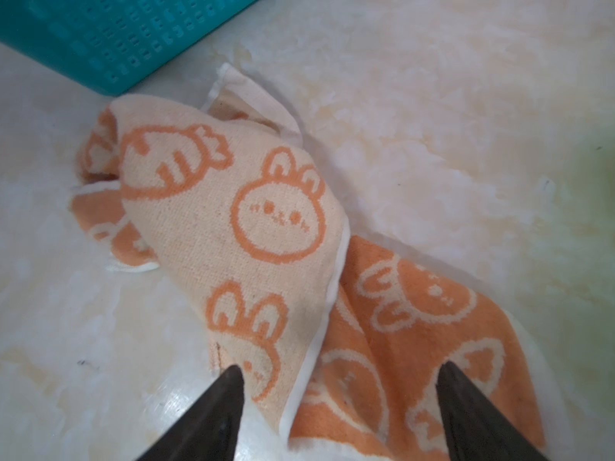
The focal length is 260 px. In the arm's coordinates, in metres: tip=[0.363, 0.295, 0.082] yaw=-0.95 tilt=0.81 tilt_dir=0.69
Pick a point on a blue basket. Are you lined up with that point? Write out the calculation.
Blue basket: at (104, 42)
Where the gripper would land if lowered vertically: (342, 363)
Offset right in the image: about -0.169 m
Offset up in the image: about 0.199 m
Image right, in the arm's axes = (cos(yaw), sin(yaw)) = (cos(-0.95), sin(-0.95)) = (0.582, -0.813)
Image up, in the arm's axes = (-sin(yaw), cos(yaw)) = (0.813, 0.582)
Move = offset right * image right + offset up * image up = -0.169 * (0.582, -0.813) + 0.199 * (0.813, 0.582) = (0.063, 0.253) m
Target = tip + move = (0.363, 0.295) + (0.063, 0.253) = (0.426, 0.548) m
Length of the move = sqrt(0.063^2 + 0.253^2) = 0.261 m
Lined up (within 0.02 m)? 0.261 >= 0.02, so no
